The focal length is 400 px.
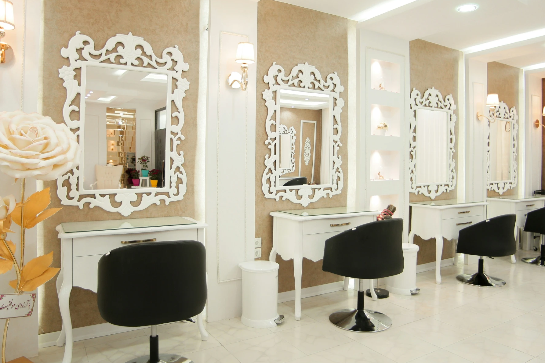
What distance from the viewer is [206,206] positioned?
3147mm

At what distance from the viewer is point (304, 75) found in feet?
12.0

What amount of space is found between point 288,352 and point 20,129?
2.01 m

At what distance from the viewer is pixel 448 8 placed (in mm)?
3459

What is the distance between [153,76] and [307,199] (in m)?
1.71

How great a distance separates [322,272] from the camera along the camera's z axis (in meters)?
3.85

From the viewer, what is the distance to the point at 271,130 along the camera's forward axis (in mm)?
3506

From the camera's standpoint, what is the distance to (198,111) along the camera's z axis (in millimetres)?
3193

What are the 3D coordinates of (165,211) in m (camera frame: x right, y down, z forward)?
(-0.81, 0.23, 3.07)

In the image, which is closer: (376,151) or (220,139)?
(220,139)

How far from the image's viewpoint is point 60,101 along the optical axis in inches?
106

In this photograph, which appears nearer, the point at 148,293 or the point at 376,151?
the point at 148,293

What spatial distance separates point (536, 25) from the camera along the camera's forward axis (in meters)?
4.08

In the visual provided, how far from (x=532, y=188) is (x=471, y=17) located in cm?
347

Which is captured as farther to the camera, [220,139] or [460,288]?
[460,288]

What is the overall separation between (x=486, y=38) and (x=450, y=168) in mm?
1516

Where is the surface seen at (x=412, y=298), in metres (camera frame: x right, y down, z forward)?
(1.26, 1.06, 3.63)

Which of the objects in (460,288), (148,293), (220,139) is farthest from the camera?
(460,288)

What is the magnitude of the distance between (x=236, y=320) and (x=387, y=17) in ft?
9.71

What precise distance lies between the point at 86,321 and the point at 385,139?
3126mm

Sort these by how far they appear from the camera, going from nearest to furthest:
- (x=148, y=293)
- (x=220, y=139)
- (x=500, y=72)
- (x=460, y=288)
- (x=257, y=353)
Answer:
(x=148, y=293) → (x=257, y=353) → (x=220, y=139) → (x=460, y=288) → (x=500, y=72)

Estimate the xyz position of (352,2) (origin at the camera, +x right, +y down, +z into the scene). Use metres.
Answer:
(0.73, -1.61, 3.58)

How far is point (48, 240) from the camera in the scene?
8.79ft
